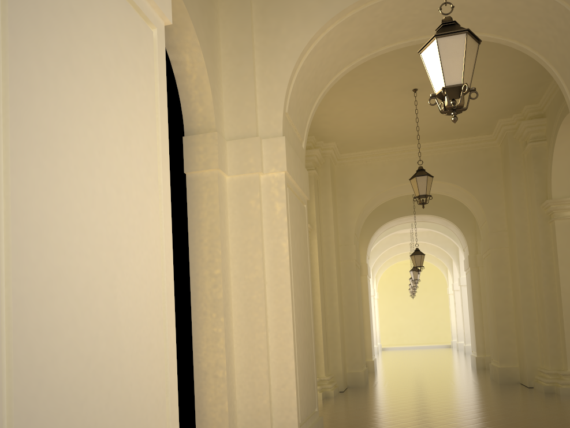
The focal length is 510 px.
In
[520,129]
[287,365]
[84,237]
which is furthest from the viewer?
[520,129]

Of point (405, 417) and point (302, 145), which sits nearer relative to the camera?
point (302, 145)

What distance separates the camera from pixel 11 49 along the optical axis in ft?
6.31

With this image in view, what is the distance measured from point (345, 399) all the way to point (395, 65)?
7.15 metres

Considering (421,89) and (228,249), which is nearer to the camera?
(228,249)

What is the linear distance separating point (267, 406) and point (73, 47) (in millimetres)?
4436

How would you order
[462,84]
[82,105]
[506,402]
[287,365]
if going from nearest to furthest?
1. [82,105]
2. [462,84]
3. [287,365]
4. [506,402]

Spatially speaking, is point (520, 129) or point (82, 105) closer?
point (82, 105)

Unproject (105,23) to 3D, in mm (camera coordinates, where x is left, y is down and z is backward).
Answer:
(860, -895, -2600)

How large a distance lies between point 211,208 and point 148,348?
3471 millimetres

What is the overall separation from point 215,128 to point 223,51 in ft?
3.72

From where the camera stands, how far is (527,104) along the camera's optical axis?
12.2 m

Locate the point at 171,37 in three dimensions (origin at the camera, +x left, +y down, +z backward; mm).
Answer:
(1246, -1899, -5924)

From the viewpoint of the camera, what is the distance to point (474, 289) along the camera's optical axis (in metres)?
17.6

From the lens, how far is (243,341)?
5.81m

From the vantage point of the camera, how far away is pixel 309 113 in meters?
7.61

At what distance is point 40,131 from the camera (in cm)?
200

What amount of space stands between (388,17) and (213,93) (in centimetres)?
254

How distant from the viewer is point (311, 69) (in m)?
6.99

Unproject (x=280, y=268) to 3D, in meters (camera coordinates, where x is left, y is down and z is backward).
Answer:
(0.05, 0.64, -5.99)

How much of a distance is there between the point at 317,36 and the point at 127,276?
4931mm

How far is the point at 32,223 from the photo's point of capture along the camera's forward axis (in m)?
1.87

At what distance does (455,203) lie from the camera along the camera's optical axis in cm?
1840
